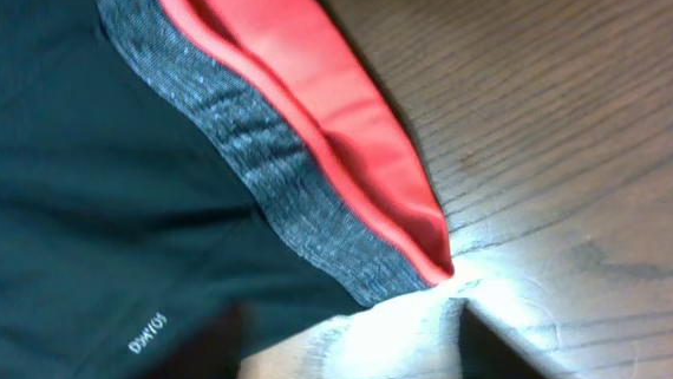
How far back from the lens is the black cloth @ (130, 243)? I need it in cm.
21.0
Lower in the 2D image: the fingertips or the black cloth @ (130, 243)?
the fingertips
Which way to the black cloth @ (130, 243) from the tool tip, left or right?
left
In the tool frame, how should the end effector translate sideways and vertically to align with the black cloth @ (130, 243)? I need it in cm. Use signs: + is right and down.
(-12.2, 4.4)
